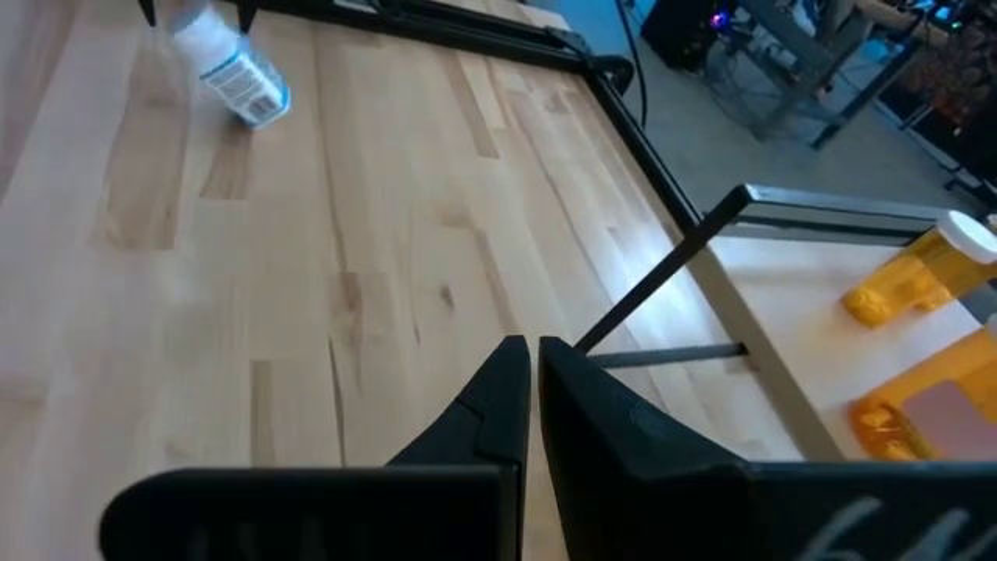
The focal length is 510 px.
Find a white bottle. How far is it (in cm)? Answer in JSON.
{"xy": [234, 69], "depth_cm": 35.6}
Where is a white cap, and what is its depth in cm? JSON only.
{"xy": [963, 232], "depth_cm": 21.8}
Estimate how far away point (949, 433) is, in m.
0.178
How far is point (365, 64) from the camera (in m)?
0.517
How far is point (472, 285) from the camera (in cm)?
37.9
